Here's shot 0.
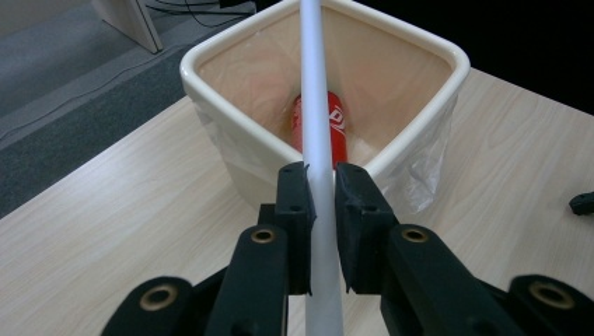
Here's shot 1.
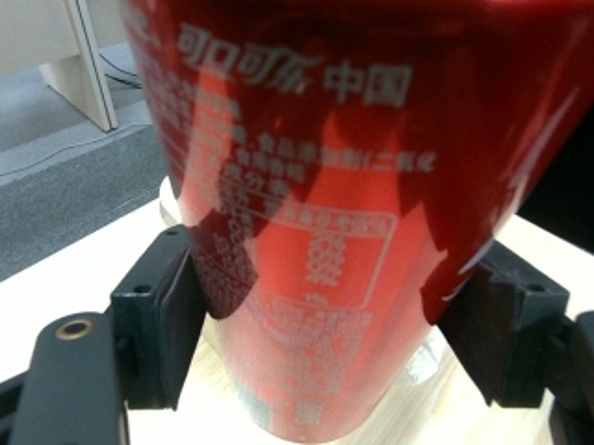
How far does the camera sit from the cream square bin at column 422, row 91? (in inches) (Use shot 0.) Approximately 10.1 in
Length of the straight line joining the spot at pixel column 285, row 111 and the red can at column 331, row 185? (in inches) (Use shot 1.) Approximately 0.4 in
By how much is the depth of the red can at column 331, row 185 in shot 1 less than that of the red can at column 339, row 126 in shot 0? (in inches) 10.3 in
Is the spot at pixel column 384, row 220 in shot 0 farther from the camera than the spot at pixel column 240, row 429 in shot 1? No
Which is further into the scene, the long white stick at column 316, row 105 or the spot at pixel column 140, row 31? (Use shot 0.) The spot at pixel column 140, row 31
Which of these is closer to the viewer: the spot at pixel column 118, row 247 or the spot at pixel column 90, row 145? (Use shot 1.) The spot at pixel column 118, row 247
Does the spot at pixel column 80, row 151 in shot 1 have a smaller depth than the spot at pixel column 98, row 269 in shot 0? No
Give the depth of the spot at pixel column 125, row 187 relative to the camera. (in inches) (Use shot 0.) Approximately 13.0 in
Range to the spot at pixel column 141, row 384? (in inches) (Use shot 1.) Approximately 2.8 in
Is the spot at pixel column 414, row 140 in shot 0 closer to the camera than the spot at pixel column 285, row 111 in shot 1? No
